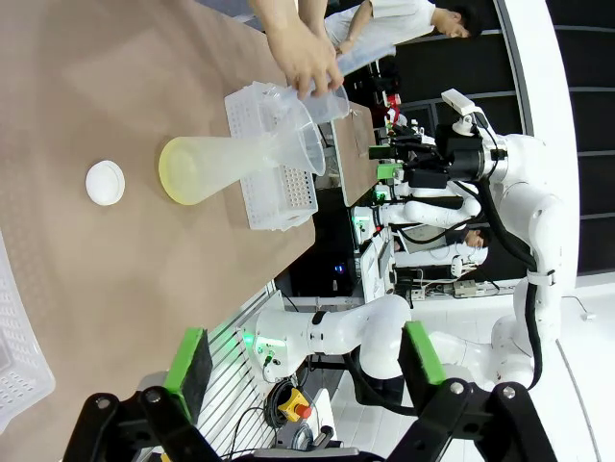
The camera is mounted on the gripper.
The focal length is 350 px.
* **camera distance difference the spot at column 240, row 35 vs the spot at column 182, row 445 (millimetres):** 621
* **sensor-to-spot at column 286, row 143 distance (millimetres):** 433
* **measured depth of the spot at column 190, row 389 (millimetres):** 112
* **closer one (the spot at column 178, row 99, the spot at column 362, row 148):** spot at column 178, row 99
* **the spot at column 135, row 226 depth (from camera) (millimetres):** 416
